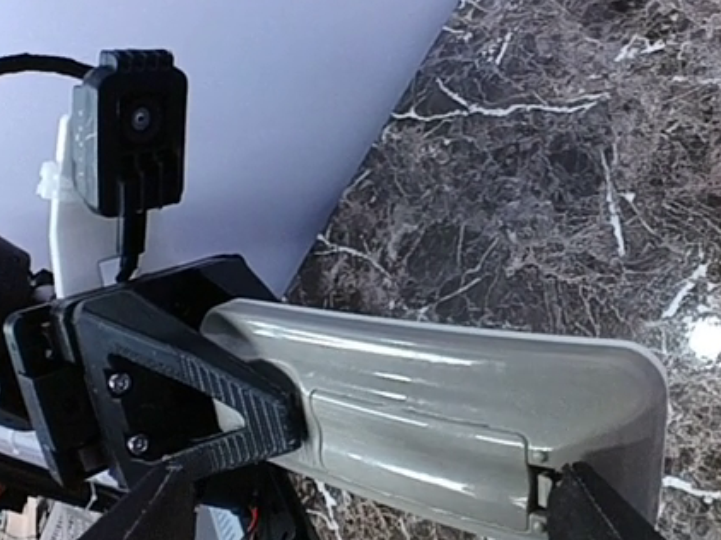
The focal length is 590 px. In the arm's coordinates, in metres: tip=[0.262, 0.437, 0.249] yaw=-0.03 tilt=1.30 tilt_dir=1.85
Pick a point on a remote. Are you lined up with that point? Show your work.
Remote: pixel (457, 404)
Spot straight below the gripper: (475, 512)
Offset right in the image ~ 0.008 m, after correcting for the viewing angle (in raw pixels, the point is left of the landing spot)
Offset up in the image ~ 0.019 m
Image right, in the arm's axes = (cos(yaw), sin(yaw)) = (cos(-0.03), sin(-0.03)) = (1.000, -0.030)
Image up, in the arm's axes = (-sin(yaw), cos(yaw)) = (0.030, 1.000)
Move = offset right * image right + offset up * image up = 0.008 * (1.000, -0.030) + 0.019 * (0.030, 1.000) = (0.009, 0.019) m
Target = tip + move = (0.262, 0.437) + (0.009, 0.019) = (0.271, 0.456) m
Distance to move = sqrt(0.009**2 + 0.019**2) = 0.021 m
Lined up (within 0.02 m)? 0.021 >= 0.02, so no
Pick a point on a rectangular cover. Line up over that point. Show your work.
Rectangular cover: pixel (405, 424)
Spot straight below the gripper: (475, 512)
Offset right in the image ~ -0.006 m
Offset up in the image ~ 0.019 m
Image right, in the arm's axes = (cos(yaw), sin(yaw)) = (cos(-0.03), sin(-0.03)) = (1.000, -0.030)
Image up, in the arm's axes = (-sin(yaw), cos(yaw)) = (0.030, 1.000)
Move = offset right * image right + offset up * image up = -0.006 * (1.000, -0.030) + 0.019 * (0.030, 1.000) = (-0.005, 0.019) m
Target = tip + move = (0.262, 0.437) + (-0.005, 0.019) = (0.257, 0.456) m
Distance to move = sqrt((-0.005)**2 + 0.019**2) = 0.01965 m
Lined up before the move (within 0.02 m)? 0.01965 < 0.02, so yes
